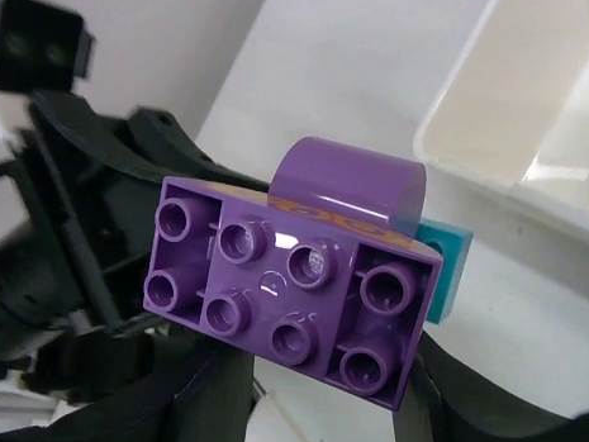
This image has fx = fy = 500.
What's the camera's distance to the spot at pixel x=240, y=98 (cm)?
61.4 cm
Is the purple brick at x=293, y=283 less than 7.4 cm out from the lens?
no
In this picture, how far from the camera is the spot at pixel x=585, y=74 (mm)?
299 mm
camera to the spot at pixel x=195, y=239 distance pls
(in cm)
11.7 cm
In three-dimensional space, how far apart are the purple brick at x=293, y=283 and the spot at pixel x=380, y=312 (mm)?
19 mm
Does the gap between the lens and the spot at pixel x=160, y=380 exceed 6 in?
no
